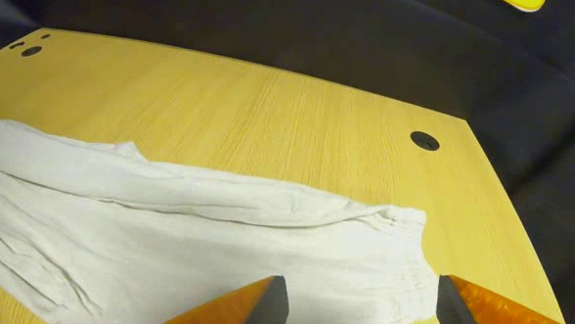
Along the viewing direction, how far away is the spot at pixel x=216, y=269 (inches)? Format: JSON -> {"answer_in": 9.7}
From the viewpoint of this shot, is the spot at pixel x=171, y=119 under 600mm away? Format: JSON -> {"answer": true}
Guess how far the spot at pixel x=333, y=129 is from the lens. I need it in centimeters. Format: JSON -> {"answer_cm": 48.2}
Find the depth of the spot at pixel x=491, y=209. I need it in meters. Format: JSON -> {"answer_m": 0.377}
